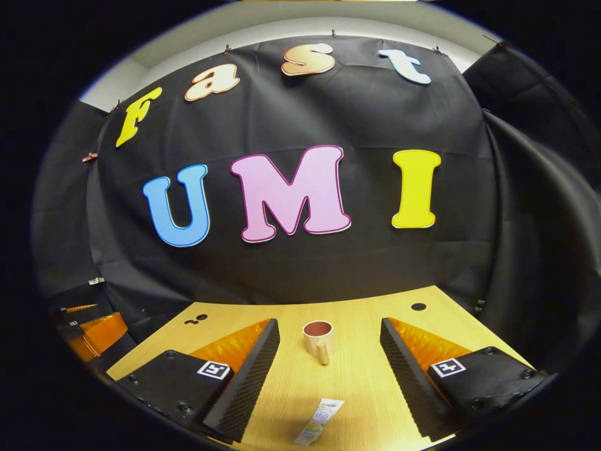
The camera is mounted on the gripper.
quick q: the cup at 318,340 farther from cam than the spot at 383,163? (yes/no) No
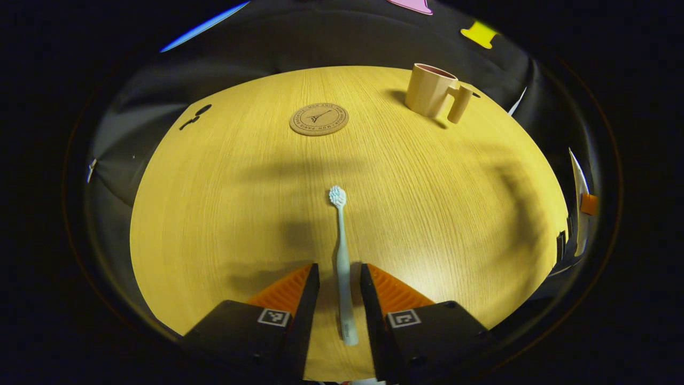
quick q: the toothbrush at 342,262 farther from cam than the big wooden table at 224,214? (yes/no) No
